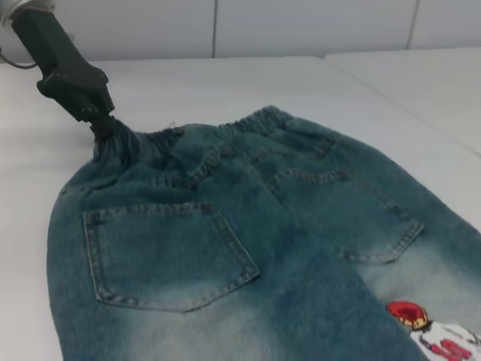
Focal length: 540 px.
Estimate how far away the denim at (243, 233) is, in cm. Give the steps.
Physical size ≈ 37.0 cm
Endpoints: (49, 234), (478, 233)
Apparent size = √((478 - 49)² + (234 - 233)²) = 429 px
Distance = focal length × physical size / apparent size = 540 × 37.0 / 429 = 46.6 cm
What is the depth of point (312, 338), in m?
0.359
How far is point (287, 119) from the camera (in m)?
0.667
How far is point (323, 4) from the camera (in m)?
0.972
